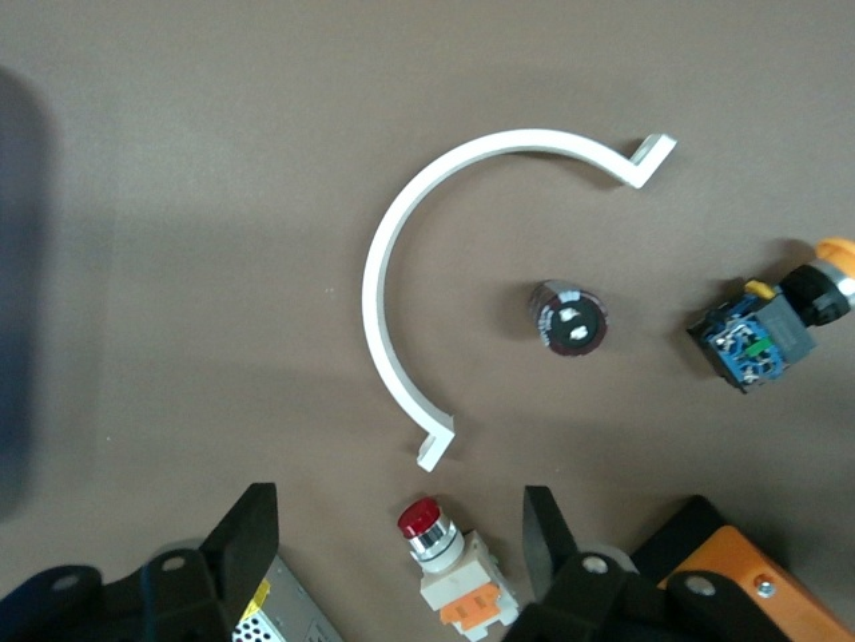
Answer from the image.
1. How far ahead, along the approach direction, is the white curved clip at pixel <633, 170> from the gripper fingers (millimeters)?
80 mm.
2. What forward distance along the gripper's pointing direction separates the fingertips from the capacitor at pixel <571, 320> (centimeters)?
6.7 cm.
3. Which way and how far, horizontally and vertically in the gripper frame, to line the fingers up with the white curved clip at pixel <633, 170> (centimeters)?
10.1 cm to the right; 12.6 cm up.
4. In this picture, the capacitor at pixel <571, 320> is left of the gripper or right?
Right.
